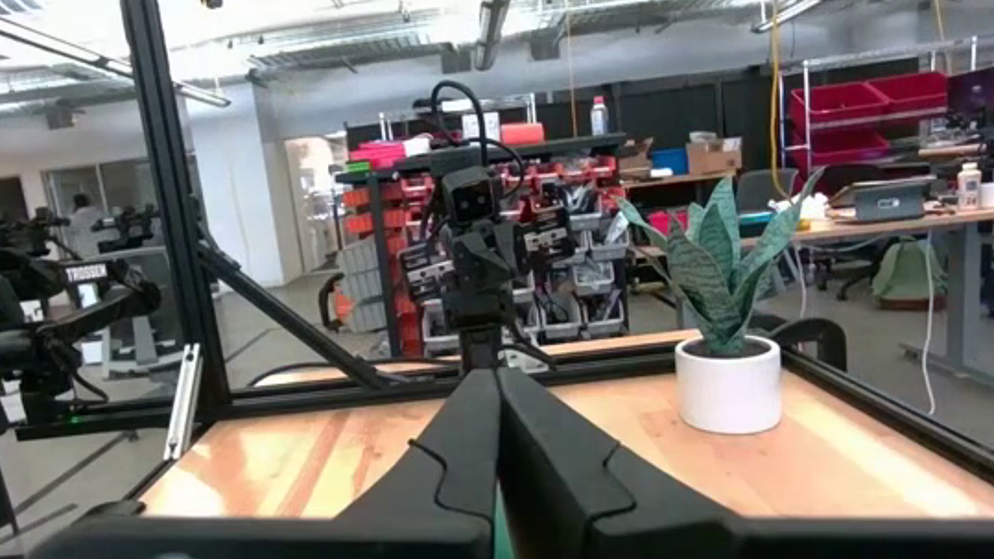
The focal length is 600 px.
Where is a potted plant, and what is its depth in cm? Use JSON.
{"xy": [716, 277], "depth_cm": 55.2}
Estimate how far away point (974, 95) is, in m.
3.37
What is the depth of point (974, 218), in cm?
208.7
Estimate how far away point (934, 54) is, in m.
3.99
